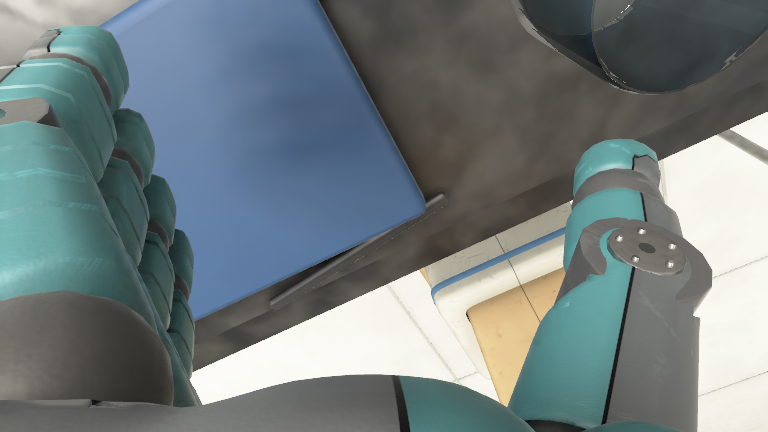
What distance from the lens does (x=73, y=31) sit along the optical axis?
5.17 inches

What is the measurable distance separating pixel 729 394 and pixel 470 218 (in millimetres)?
2946

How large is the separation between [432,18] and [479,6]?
0.095 ft

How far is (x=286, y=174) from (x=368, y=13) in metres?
0.110

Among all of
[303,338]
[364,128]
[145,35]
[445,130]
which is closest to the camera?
[145,35]

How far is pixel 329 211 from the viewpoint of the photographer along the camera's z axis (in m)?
0.303

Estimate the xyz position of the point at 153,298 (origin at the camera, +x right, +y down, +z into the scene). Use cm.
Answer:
(-6.9, 2.5, 13.1)

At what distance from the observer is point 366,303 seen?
1627 millimetres

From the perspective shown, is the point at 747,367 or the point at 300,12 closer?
the point at 300,12

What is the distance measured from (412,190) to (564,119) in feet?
0.399

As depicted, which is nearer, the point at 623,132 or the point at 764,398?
the point at 623,132

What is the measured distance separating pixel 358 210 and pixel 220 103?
0.368ft

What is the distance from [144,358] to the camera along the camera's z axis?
50 millimetres

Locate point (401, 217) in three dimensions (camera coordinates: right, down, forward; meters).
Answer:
(0.013, 0.001, 0.314)

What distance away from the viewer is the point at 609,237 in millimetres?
115

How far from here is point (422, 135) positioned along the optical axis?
30.6 cm

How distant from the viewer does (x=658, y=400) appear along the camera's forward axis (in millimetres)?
81

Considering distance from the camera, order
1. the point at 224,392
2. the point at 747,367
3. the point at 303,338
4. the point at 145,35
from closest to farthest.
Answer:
the point at 145,35
the point at 303,338
the point at 224,392
the point at 747,367

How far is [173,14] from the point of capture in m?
0.221

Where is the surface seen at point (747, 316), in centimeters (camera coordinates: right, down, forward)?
(166.7, 46.1, 199.5)

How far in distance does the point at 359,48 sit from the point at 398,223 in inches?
4.82

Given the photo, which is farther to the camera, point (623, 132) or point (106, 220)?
point (623, 132)

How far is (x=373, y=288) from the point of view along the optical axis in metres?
0.388
